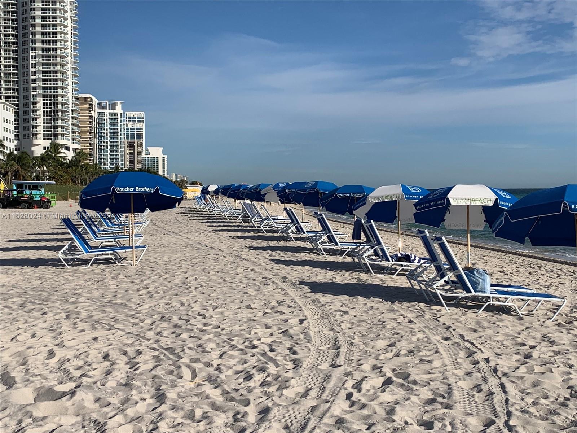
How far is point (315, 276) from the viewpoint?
8.17 meters

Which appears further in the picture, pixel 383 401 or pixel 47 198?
pixel 47 198

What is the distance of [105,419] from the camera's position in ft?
10.3

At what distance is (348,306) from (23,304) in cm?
396

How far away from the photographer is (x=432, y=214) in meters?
8.08

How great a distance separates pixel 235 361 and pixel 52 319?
243 centimetres

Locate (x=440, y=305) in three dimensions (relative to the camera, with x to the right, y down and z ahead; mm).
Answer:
(1873, 1094, 6230)

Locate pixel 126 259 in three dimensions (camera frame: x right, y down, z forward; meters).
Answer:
(-3.17, 0.84, 9.88)

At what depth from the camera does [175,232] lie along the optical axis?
53.6 feet

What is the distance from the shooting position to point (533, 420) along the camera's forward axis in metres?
3.13

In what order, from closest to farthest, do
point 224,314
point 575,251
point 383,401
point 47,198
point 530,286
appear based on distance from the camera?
1. point 383,401
2. point 224,314
3. point 530,286
4. point 575,251
5. point 47,198

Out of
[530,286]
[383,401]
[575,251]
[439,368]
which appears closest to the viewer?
[383,401]

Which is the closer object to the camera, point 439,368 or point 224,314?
point 439,368

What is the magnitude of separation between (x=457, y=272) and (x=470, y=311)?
46cm

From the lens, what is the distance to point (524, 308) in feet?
19.6

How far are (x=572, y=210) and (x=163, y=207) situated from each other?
8.03 metres

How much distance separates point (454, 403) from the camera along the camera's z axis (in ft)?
11.2

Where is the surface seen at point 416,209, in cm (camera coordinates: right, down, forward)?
(200, -12, 786)

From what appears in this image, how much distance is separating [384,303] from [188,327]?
249 cm

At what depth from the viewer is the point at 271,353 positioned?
4398 mm

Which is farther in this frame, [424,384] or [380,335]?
[380,335]

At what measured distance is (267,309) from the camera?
5.96 metres

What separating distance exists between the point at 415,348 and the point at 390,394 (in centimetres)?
110
